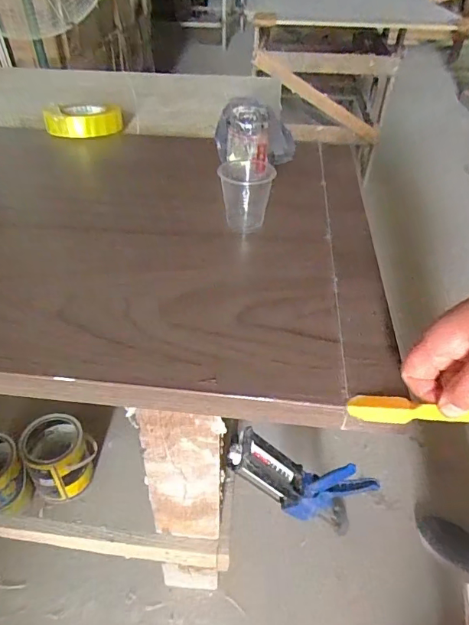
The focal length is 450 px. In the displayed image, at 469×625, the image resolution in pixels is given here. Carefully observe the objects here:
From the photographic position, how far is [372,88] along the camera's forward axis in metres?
2.457

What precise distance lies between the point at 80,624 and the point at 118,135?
937 mm

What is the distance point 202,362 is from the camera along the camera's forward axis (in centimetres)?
37.3

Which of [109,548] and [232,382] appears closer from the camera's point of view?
[232,382]

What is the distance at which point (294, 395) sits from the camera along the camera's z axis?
0.352 meters

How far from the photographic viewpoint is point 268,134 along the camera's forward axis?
0.596 m

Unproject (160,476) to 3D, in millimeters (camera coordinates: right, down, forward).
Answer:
(-113, 250, 684)

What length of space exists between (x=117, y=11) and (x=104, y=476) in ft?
7.317

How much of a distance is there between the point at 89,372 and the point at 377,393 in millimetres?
228

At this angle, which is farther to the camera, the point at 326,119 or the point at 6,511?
the point at 326,119

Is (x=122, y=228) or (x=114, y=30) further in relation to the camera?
(x=114, y=30)

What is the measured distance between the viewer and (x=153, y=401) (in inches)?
14.13

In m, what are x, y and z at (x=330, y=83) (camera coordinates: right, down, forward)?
(0.488, -1.159, 2.303)

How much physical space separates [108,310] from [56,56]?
1.721 metres

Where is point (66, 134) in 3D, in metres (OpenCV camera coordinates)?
(-0.265, -0.282, 0.708)

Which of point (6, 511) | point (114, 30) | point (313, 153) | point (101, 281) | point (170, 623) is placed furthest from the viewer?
point (114, 30)

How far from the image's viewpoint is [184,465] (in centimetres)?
65.5

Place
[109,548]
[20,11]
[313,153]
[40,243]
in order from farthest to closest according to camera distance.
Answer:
[20,11] → [109,548] → [313,153] → [40,243]

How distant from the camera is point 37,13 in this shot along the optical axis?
61.81 inches

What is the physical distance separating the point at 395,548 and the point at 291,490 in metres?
0.315

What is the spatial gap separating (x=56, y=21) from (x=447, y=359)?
179.2 centimetres

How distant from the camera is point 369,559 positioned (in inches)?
39.96

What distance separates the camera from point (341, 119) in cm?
250.0
